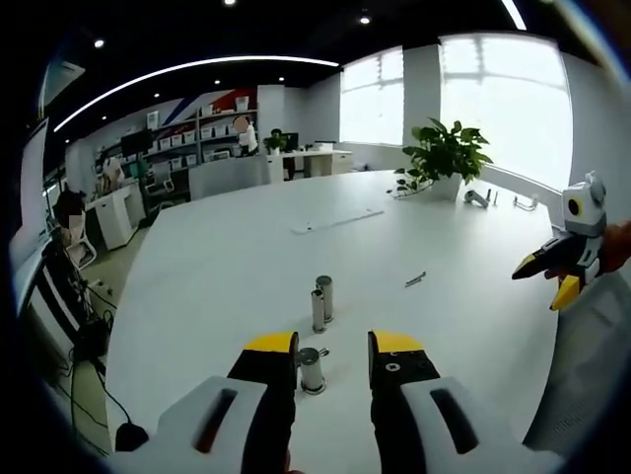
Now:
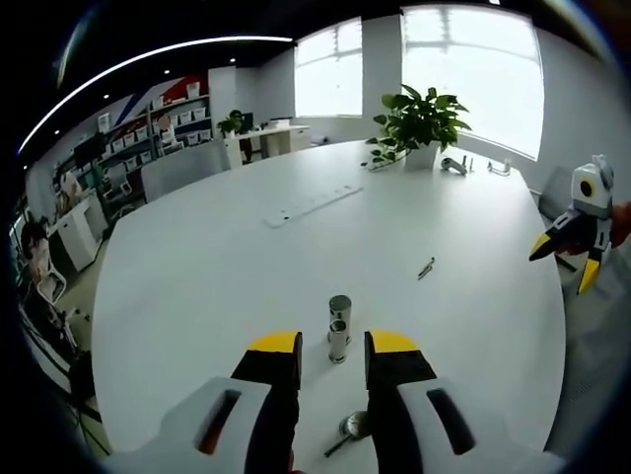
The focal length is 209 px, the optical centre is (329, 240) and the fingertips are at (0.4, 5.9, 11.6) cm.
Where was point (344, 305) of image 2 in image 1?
[326, 282]
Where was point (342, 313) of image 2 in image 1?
[323, 288]
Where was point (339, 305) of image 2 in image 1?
[322, 282]
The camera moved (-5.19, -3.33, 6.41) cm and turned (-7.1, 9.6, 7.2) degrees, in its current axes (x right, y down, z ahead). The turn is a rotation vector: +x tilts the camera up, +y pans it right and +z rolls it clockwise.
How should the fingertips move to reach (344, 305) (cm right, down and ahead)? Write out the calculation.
Same point in image 1: (326, 282)
Lens distortion: small
Corrected for the turn = (326, 282) rotated by (7.1, -9.6, -7.2) degrees = (295, 258)
Shift in x = 295 - 344 = -49 px
Pixels from centre = 295 - 329 = -34 px
Depth = (focal length * move right - pixels from centre * move ahead) / shift = (209 * (-5.19) - (-34) * 6.41) / (-49) = (-1084.71 - (-217.94)) / (-49) = -866.77 / (-49) = 17.7 cm
Right of the camera: about 1.3 cm
Down from the camera: about 5.7 cm
Offset = (right, down, depth) - fingertips = (1.3, 5.7, 17.7) - (0.4, 5.9, 11.6) = (0.9, -0.2, 6.1) cm
Would closing now pinch that exact spot? no
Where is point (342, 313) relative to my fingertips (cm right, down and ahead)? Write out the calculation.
Same point in image 1: (323, 288)
Lens distortion: small
Corrected for the turn = (323, 288) rotated by (7.1, -9.6, -7.2) degrees = (292, 265)
Shift in x = 292 - 342 = -50 px
Pixels from centre = 292 - 329 = -37 px
Depth = (focal length * move right - pixels from centre * move ahead) / shift = (209 * (-5.19) - (-37) * 6.41) / (-50) = (-1084.71 - (-237.17)) / (-50) = -847.54 / (-50) = 17.0 cm
Right of the camera: about 1.1 cm
Down from the camera: about 6.1 cm
Offset = (right, down, depth) - fingertips = (1.1, 6.1, 17.0) - (0.4, 5.9, 11.6) = (0.7, 0.2, 5.4) cm
Would closing now pinch that exact spot? no
